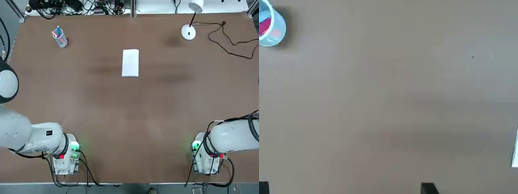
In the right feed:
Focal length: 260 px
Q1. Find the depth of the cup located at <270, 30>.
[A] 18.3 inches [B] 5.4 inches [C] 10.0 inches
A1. A

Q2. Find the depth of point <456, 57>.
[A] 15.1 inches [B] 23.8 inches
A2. B

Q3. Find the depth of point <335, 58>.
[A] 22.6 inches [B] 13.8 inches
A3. A

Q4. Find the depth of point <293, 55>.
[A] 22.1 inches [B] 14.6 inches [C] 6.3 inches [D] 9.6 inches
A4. A

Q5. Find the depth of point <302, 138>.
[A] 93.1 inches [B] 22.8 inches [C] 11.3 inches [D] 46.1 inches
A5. B

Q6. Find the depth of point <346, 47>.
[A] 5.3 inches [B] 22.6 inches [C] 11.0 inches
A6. B

